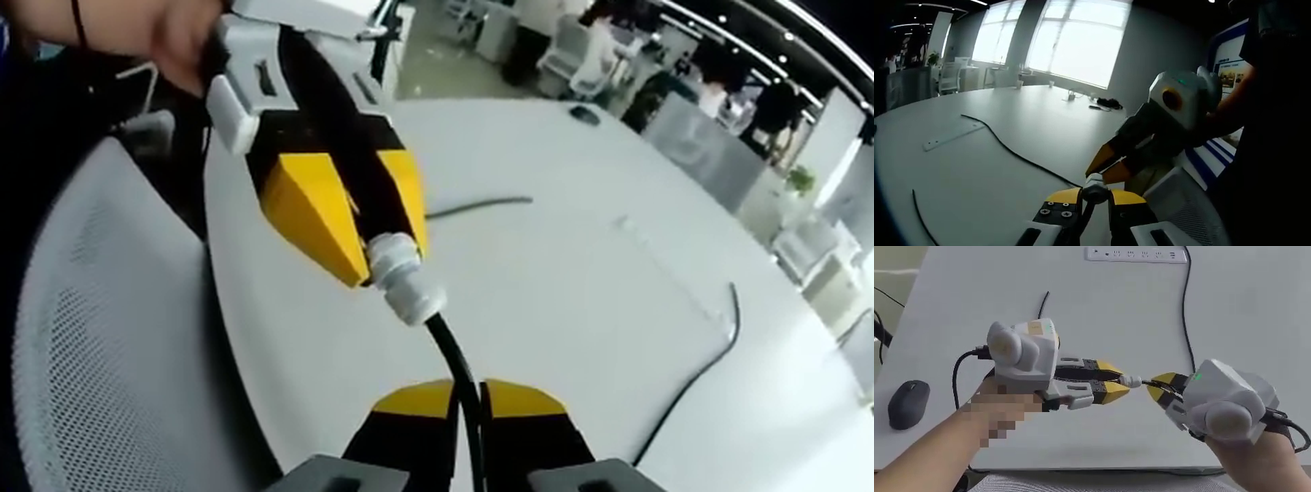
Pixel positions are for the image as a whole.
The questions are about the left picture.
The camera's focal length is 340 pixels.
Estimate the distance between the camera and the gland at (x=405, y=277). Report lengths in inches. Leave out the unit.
4.1
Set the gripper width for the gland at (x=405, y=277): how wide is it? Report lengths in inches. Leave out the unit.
0.6
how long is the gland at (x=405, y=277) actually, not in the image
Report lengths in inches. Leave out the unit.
1.2
